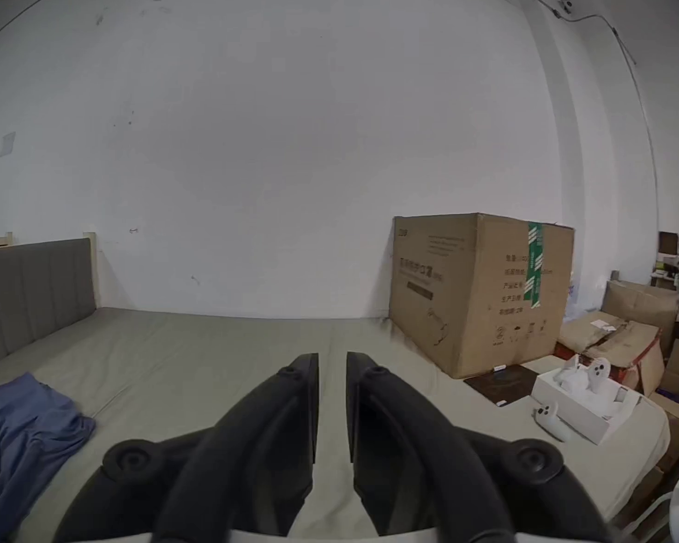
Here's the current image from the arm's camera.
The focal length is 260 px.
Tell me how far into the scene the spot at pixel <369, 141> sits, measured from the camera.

Approx. 1114 millimeters

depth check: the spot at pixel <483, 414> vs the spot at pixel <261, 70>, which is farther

The spot at pixel <261, 70>

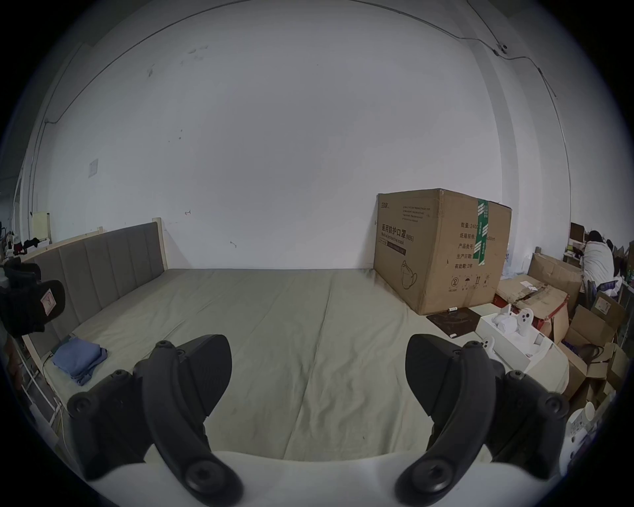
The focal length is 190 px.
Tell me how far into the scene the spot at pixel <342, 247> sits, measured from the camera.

Approx. 1186 millimeters

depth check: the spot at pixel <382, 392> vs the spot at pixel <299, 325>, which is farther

The spot at pixel <299, 325>

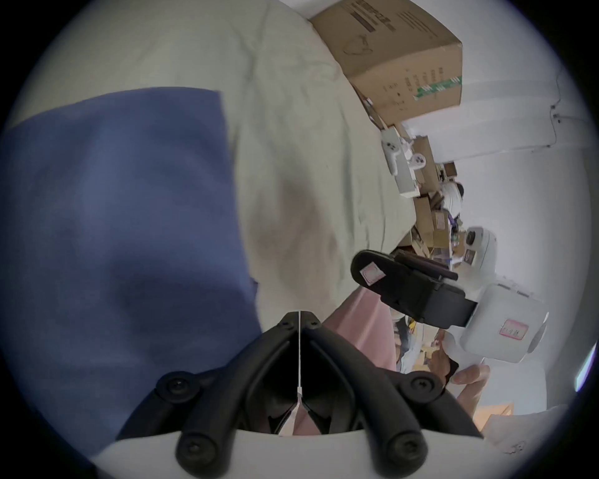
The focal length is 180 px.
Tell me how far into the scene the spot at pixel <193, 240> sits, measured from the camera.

Approx. 94 millimeters

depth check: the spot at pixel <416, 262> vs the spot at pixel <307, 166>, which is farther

The spot at pixel <307, 166>

